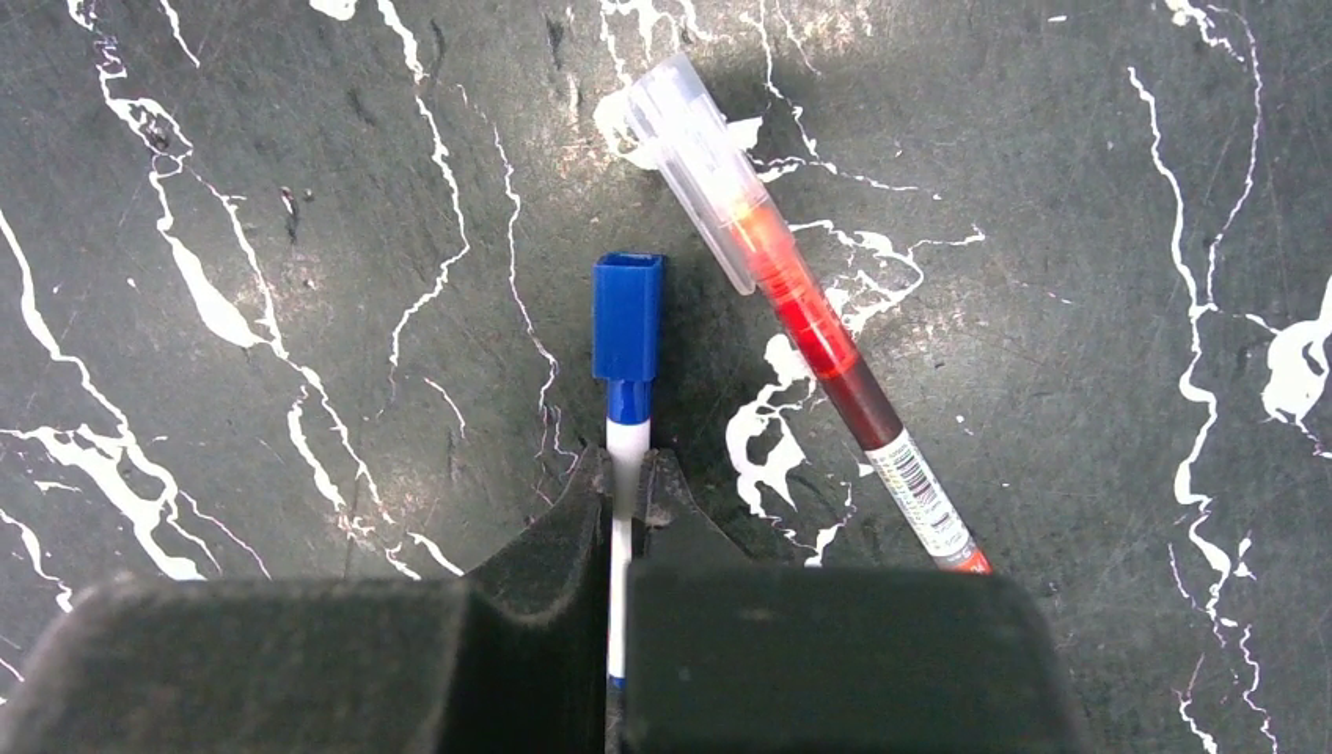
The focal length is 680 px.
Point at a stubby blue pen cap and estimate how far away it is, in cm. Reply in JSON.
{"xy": [625, 274], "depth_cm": 12.3}
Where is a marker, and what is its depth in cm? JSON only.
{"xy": [677, 124], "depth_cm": 12.2}
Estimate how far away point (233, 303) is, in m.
0.148
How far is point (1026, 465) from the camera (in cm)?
14.5
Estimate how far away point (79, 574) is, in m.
0.178
